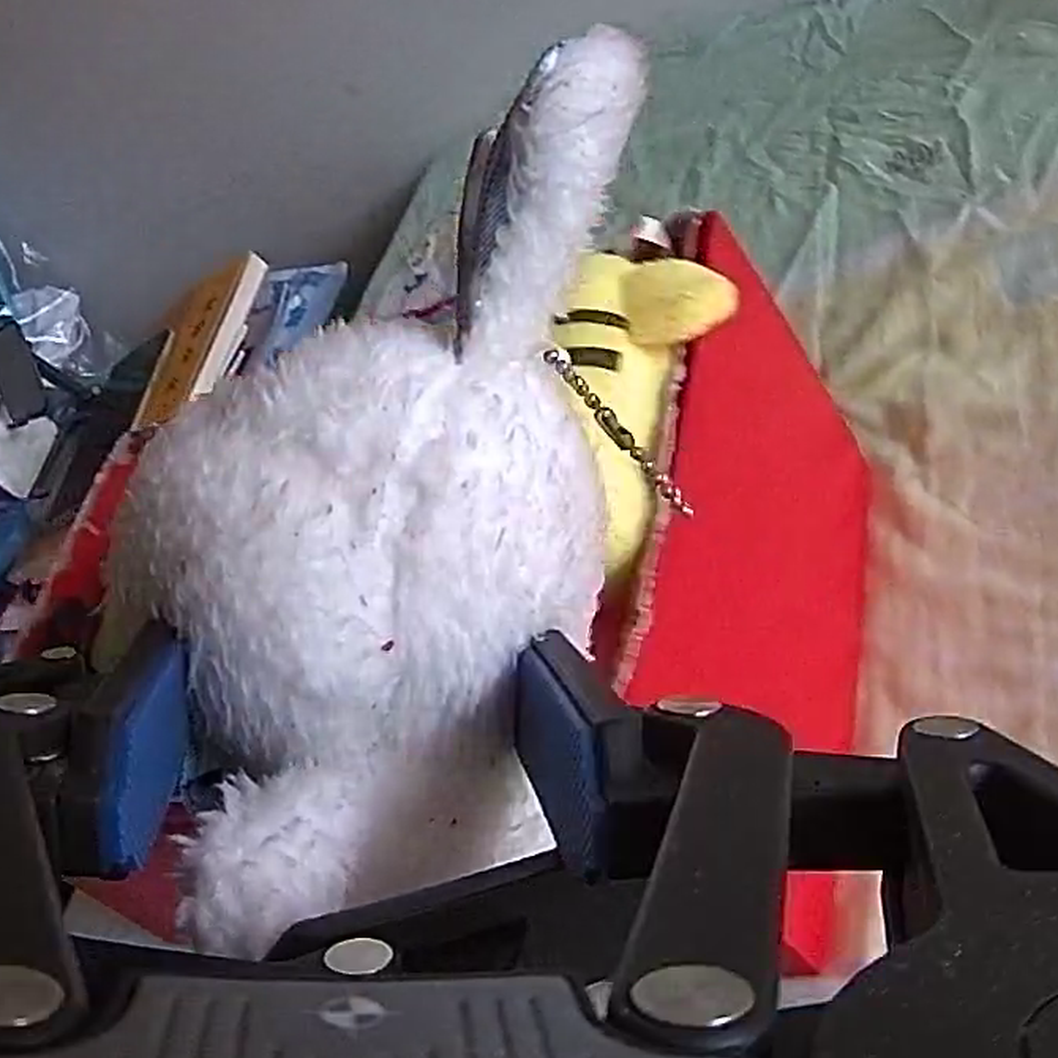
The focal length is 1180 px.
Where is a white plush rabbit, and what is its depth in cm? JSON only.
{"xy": [365, 520], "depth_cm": 13.3}
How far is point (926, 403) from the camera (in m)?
0.399
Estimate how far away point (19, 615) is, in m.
0.835
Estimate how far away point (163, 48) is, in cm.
91.2
